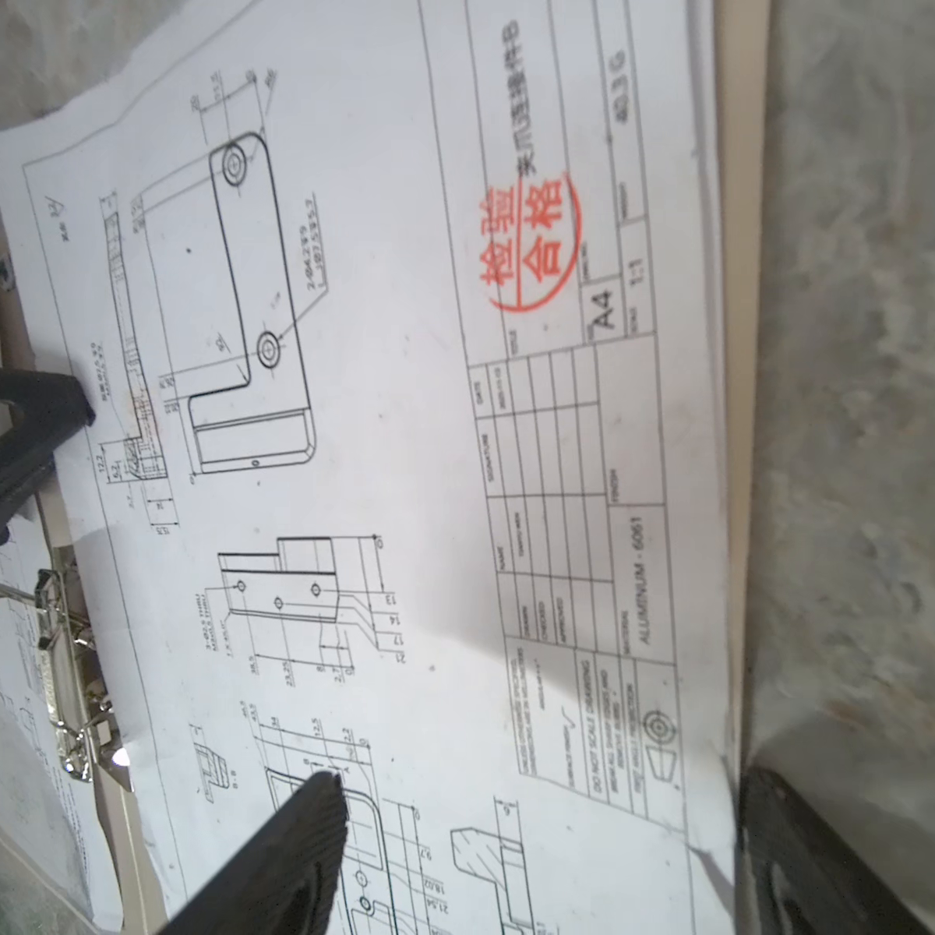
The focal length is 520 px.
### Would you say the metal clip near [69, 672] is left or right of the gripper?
left

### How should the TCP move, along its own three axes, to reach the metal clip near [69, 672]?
left 19.1 cm / down 7.0 cm / forward 10.2 cm

